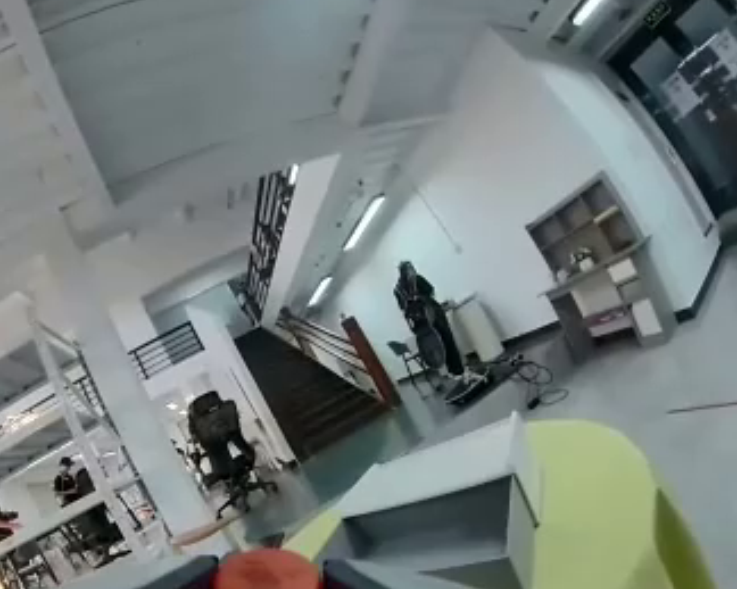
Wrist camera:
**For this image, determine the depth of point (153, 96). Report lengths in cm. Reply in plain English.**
Relative to the camera, point (153, 96) sits at a depth of 179.5cm.

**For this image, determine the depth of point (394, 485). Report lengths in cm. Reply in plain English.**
Relative to the camera, point (394, 485) sits at a depth of 41.7cm.

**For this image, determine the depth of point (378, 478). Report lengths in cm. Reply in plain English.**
Relative to the camera, point (378, 478) sits at a depth of 46.3cm.

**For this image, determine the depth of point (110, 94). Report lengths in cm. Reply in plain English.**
Relative to the camera, point (110, 94) sits at a depth of 156.6cm.

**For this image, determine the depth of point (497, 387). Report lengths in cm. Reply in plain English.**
Relative to the camera, point (497, 387) sits at a depth of 270.2cm.

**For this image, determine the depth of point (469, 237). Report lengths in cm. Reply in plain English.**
Relative to the camera, point (469, 237) sits at a depth of 413.8cm.

